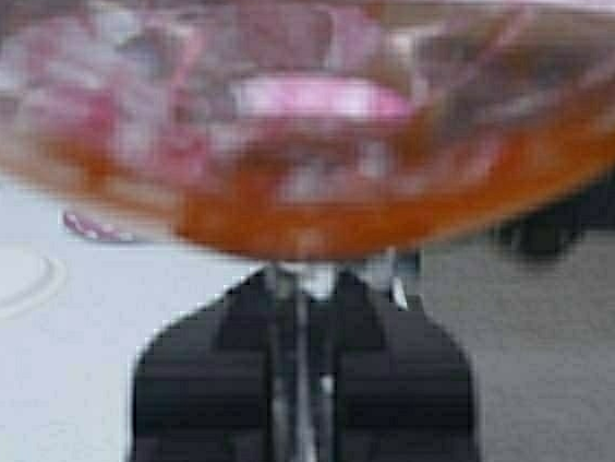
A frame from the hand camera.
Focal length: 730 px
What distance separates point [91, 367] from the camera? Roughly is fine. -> I'd estimate 27 in.
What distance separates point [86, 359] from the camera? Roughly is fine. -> I'd estimate 27 in.
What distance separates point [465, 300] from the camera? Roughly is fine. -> I'd estimate 95 in.
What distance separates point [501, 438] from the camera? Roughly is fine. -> I'd estimate 70 in.
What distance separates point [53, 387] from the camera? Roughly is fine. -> I'd estimate 26 in.
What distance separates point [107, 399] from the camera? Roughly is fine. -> I'd estimate 25 in.
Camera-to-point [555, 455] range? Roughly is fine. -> Around 68 in.
